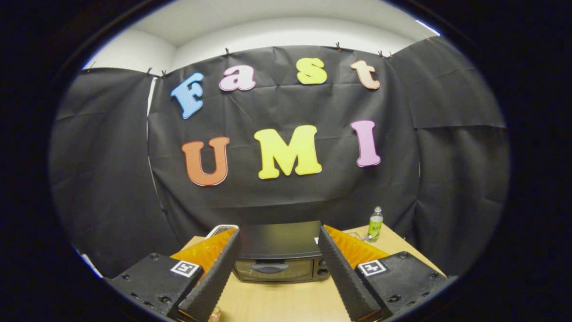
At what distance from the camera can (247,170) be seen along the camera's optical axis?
83.4 centimetres

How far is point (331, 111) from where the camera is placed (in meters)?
0.874

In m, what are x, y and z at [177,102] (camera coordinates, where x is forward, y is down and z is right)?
(0.844, -0.486, -0.740)

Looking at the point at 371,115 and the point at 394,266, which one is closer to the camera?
the point at 394,266

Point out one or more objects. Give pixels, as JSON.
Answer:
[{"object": "wooden table", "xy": [277, 307]}]

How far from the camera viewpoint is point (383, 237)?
0.554 meters

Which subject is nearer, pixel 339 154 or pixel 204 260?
pixel 204 260

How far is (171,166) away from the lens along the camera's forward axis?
80.6 centimetres

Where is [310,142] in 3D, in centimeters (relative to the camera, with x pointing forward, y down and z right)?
(86.1, -11.9, 13.3)

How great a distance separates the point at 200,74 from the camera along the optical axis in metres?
0.862

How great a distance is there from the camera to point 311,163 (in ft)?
2.790

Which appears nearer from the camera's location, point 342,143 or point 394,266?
point 394,266

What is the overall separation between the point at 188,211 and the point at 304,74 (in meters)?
1.228

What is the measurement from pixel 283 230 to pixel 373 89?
1.124 metres

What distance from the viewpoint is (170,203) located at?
0.789 metres

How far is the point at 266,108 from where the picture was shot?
86.0cm

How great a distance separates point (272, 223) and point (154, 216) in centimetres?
80.0

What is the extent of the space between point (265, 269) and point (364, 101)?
3.644 feet
